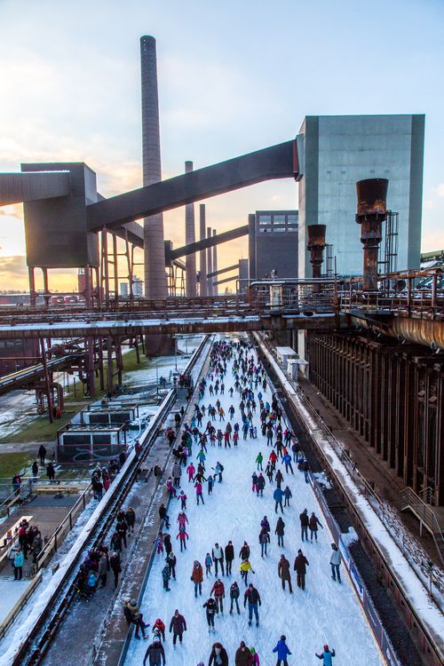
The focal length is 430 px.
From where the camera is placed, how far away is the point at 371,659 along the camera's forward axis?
9.02 m

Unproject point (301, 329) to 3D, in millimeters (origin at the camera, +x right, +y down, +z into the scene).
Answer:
(3006, -151, 16391)

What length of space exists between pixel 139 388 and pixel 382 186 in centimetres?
2725

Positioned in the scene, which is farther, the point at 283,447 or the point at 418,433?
the point at 283,447

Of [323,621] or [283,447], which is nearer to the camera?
[323,621]

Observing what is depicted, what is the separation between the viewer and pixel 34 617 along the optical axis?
10.2 m

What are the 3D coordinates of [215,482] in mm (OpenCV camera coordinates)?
(-274, 6156, 17828)

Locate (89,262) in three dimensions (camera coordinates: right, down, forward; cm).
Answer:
(-988, -525, 3225)

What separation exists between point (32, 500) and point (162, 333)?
9.05m

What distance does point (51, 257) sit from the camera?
31.6 metres

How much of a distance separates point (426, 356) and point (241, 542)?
8273mm

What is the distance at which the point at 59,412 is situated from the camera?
103ft

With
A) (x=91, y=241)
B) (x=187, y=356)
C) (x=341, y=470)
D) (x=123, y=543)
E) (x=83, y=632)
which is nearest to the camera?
(x=83, y=632)

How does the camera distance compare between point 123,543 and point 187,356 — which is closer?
point 123,543

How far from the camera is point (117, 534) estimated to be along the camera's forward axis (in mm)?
13031

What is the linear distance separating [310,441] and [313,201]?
24300 mm

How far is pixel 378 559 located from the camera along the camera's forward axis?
11.2 metres

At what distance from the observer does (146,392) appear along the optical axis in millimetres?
35719

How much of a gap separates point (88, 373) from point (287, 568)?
2862 cm

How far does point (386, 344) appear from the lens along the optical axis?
54.6 ft

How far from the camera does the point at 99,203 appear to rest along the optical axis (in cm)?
3194

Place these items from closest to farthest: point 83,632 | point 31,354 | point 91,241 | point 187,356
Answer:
point 83,632
point 91,241
point 31,354
point 187,356

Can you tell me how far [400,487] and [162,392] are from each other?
21.5m
